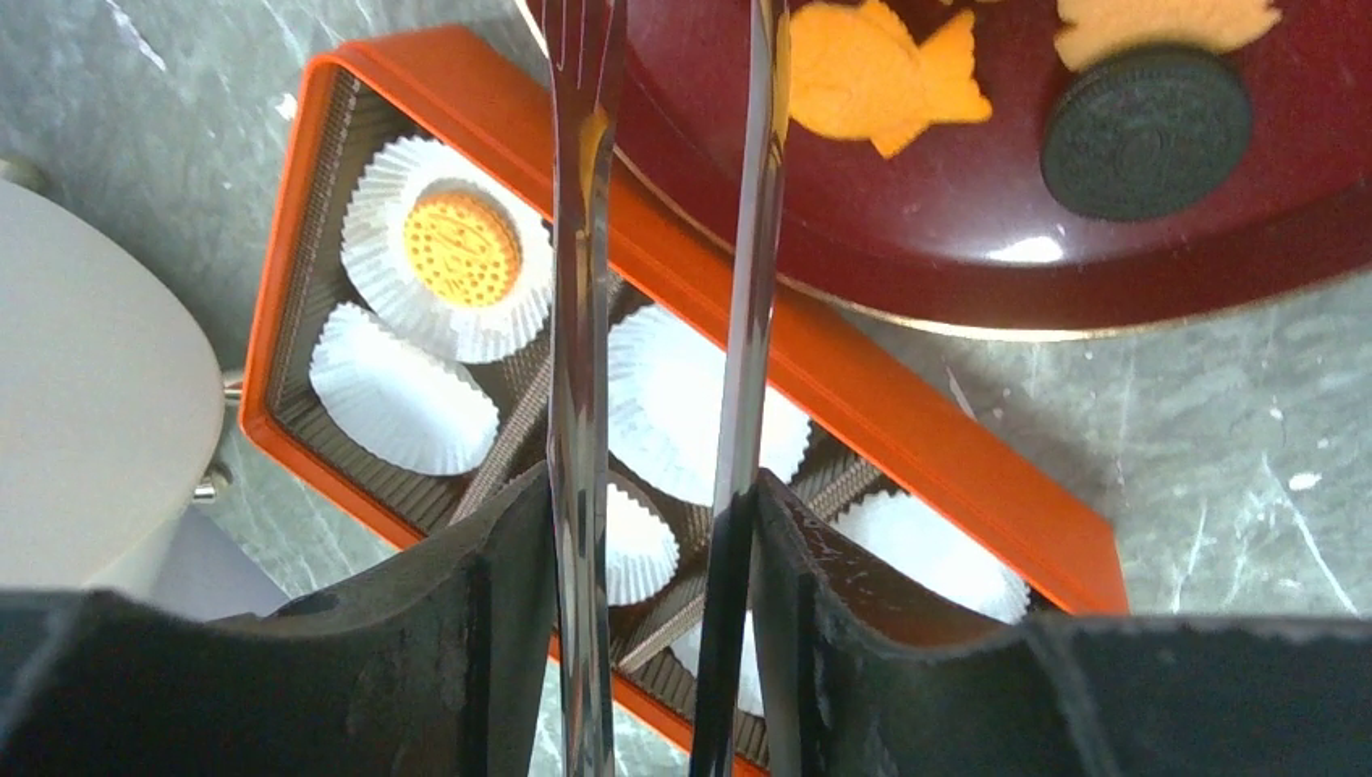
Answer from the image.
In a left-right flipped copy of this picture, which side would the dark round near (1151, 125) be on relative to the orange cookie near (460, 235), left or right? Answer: left
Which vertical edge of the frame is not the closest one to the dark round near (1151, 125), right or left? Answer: left
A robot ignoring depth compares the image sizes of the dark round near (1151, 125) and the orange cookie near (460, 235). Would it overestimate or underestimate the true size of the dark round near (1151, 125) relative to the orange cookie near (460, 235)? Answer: overestimate
